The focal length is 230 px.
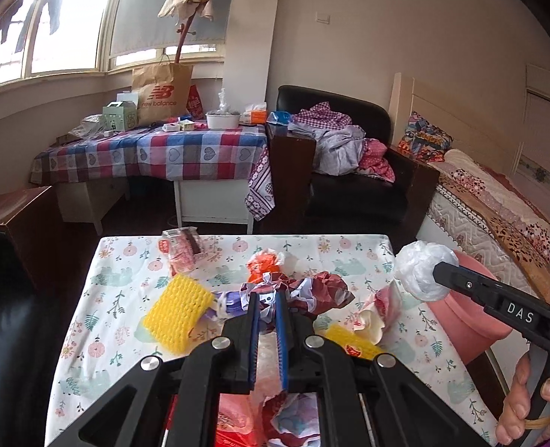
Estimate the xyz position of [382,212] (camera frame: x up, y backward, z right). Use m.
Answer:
(0.063, -1.056, 0.529)

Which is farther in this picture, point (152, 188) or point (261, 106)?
point (152, 188)

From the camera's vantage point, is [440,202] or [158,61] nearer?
[440,202]

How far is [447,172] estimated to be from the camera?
1127 millimetres

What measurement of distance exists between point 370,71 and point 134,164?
1.638 metres

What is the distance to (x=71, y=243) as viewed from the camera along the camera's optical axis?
93.6cm

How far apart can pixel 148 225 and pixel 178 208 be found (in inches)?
11.10

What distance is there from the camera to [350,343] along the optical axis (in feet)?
0.703

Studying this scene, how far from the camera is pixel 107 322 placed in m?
0.206

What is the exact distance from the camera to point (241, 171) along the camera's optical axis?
0.970 m

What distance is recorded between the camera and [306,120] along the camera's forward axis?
49.58 inches

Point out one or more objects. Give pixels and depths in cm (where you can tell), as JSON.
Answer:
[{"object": "orange plastic scrap", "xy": [264, 266], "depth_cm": 27.9}, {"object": "pale pink-and-cream wrapper", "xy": [378, 312], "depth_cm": 23.5}, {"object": "yellow foam fruit net", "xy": [176, 312]}, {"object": "scrunched maroon-and-white paper wrapper", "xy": [322, 286], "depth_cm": 14.7}]

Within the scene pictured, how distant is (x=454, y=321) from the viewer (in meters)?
0.245

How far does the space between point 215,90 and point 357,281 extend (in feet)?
5.119

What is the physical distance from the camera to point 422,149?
1.326 meters

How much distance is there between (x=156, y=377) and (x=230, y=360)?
0.028 meters

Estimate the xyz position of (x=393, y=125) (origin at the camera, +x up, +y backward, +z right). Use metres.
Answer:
(0.731, -1.418, 0.864)

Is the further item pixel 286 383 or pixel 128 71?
pixel 128 71
